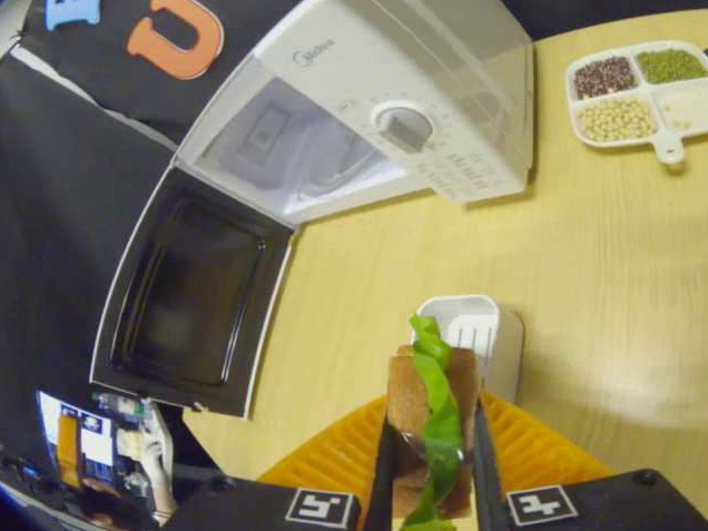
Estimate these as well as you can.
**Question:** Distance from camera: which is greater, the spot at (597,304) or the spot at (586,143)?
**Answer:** the spot at (586,143)

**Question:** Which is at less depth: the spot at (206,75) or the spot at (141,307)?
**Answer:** the spot at (141,307)

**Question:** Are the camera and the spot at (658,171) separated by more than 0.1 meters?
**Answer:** yes

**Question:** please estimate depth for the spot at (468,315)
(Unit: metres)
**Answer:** 0.239 meters

